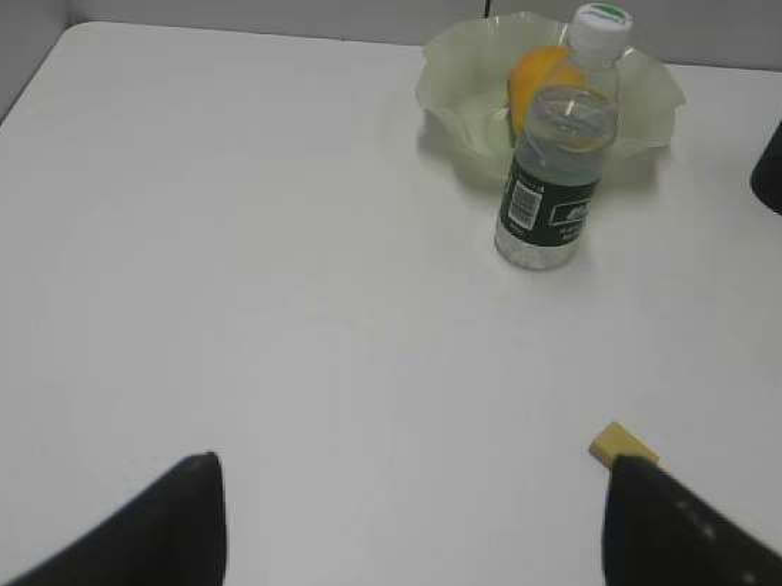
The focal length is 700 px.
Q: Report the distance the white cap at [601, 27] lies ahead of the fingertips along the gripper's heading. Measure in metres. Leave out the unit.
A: 0.308
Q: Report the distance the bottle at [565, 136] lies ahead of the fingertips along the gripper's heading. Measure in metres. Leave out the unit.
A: 0.326
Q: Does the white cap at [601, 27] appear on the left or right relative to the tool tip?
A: right
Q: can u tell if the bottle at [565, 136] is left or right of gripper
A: right
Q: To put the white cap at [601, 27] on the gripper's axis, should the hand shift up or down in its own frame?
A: up
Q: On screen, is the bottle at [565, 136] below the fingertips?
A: no
